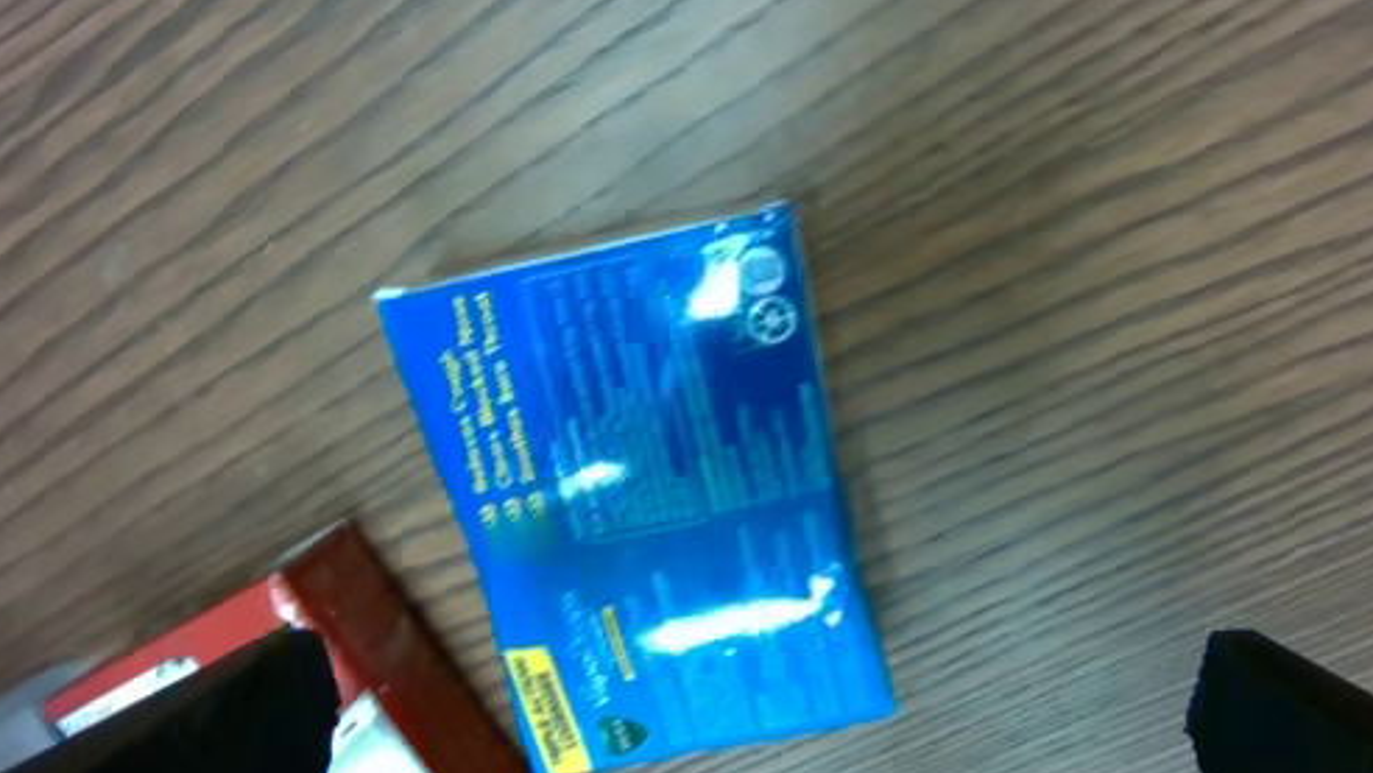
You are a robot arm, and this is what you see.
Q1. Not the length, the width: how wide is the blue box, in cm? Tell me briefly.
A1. About 7.5cm.

